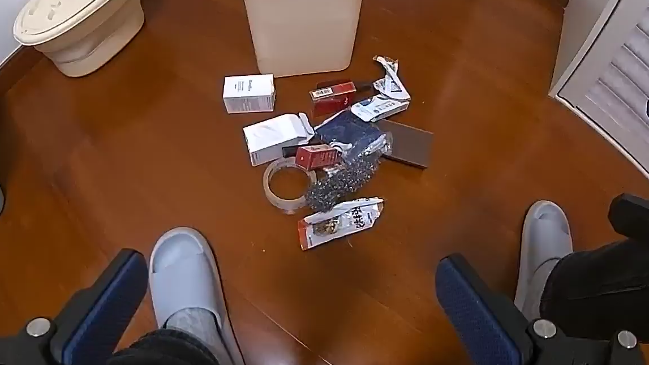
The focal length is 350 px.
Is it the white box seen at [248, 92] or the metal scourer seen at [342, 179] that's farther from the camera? white box
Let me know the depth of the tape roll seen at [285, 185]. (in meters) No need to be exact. 0.62
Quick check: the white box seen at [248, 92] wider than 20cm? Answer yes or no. no
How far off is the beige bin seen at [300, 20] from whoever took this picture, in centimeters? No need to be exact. 61
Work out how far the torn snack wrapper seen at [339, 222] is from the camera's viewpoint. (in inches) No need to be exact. 22
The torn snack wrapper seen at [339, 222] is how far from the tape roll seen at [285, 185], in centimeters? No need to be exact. 12
